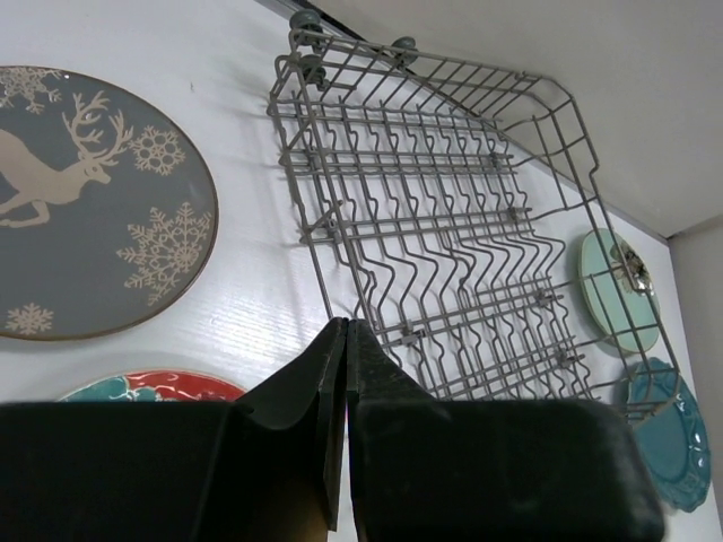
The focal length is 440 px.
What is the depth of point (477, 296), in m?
0.52
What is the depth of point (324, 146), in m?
0.47
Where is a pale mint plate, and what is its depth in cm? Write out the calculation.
Pixel: (601, 298)
Opposite edges: (586, 237), (649, 349)
Apparent size = √((649 − 586)² + (349 − 237)²) = 129 px
True size ≈ 19.2 cm
Distance = focal length × true size / apparent size = 440 × 19.2 / 129 = 65.5 cm
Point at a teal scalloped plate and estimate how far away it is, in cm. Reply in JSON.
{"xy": [671, 439], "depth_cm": 64.0}
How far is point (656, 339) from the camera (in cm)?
67.8
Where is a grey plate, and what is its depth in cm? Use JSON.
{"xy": [109, 203], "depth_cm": 33.7}
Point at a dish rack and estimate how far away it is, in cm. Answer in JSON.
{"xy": [445, 223], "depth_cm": 53.2}
